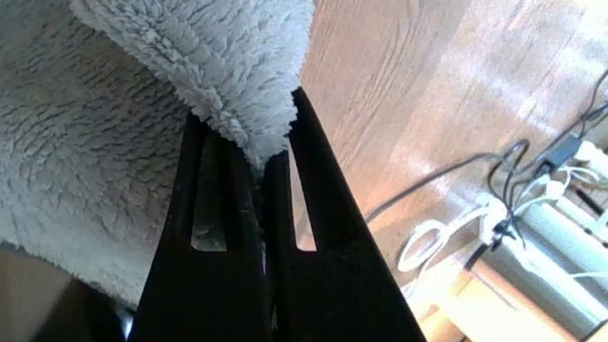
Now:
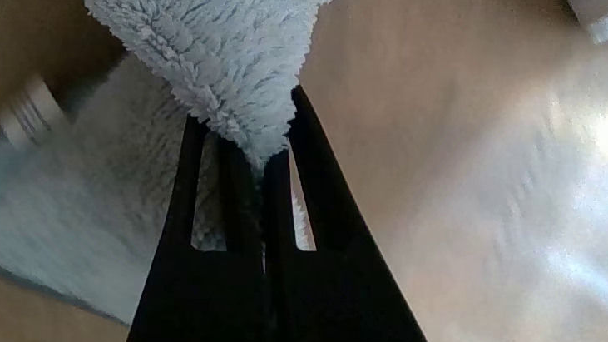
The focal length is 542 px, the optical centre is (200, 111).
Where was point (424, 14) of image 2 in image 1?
out of view
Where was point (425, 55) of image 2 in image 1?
out of view
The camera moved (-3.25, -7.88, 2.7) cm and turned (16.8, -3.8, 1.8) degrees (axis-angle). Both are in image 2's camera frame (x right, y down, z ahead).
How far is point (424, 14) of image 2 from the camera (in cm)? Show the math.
Same point in image 1: out of view, so can't triangulate
Depth by eye ≈ 29.9 cm
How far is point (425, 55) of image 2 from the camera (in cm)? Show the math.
Same point in image 1: out of view, so can't triangulate
Depth by eye ≈ 31.3 cm
